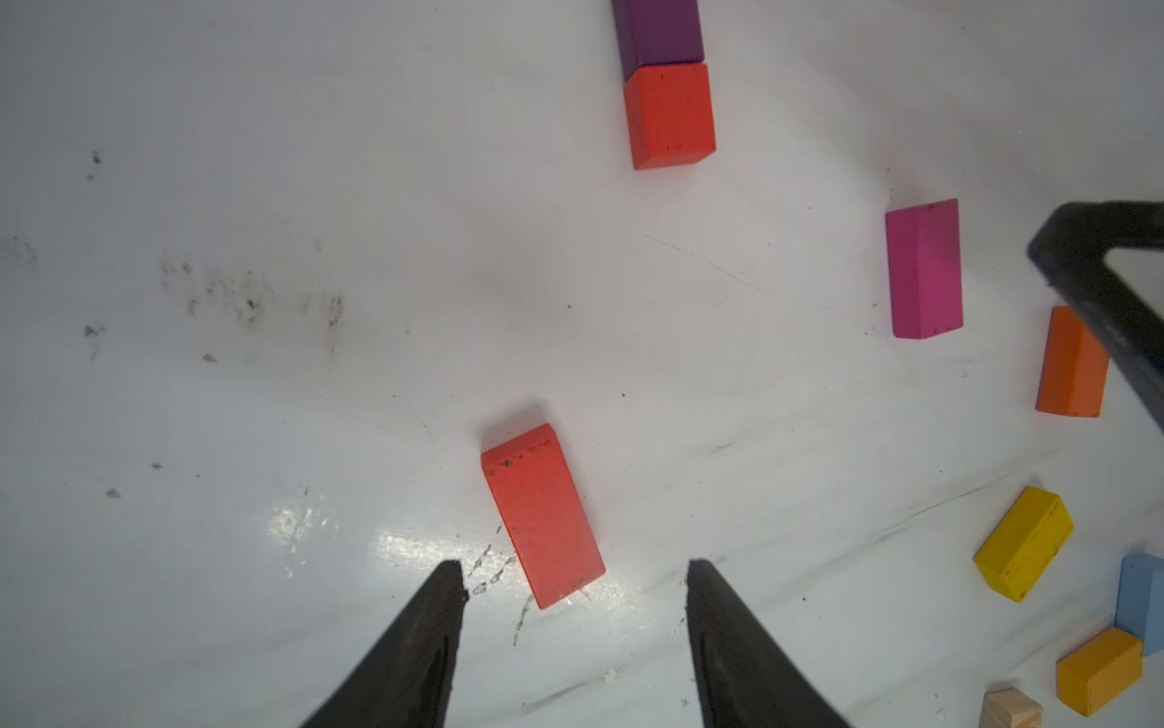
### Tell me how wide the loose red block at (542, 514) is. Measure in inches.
It measures about 1.1 inches.

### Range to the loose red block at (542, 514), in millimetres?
The loose red block at (542, 514) sits about 154 millimetres away.

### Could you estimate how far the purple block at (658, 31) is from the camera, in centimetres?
I'd say 14.9 centimetres.

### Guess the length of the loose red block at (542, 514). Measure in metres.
Estimated 0.061 metres.

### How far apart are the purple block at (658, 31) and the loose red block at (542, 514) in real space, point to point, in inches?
~6.8 inches

